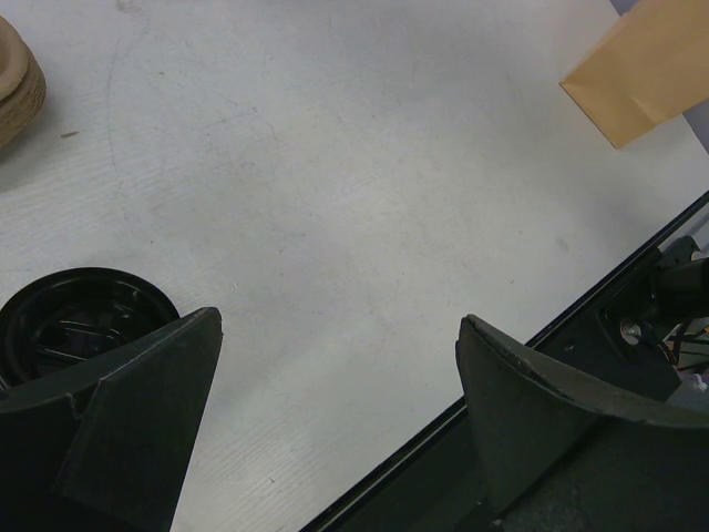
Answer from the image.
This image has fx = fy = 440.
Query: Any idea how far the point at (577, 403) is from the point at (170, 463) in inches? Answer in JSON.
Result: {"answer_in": 3.8}
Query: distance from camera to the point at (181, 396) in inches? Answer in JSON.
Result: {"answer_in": 4.6}
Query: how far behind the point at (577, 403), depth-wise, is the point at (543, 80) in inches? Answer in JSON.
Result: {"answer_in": 17.8}
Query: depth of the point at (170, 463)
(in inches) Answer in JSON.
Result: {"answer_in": 4.4}
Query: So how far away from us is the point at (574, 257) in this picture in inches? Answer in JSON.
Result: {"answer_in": 18.8}
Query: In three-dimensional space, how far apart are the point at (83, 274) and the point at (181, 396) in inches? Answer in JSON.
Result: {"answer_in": 6.9}
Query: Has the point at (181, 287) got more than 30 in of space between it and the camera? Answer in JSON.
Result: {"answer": false}
